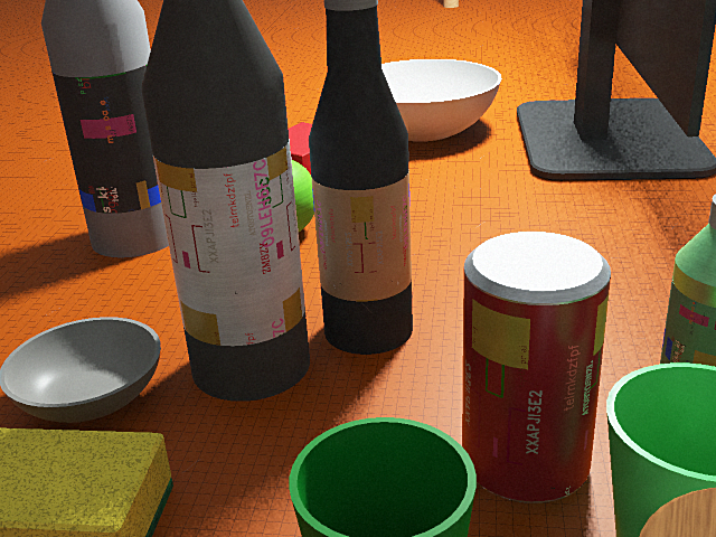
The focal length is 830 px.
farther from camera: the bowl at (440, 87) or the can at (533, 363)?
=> The bowl.
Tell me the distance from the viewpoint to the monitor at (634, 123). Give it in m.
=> ~0.872 m.
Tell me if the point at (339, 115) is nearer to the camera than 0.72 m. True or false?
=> True.
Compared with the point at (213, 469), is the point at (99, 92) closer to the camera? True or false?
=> False.
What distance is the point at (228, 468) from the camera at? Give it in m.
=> ~0.449 m.
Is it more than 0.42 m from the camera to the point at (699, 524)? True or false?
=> False.
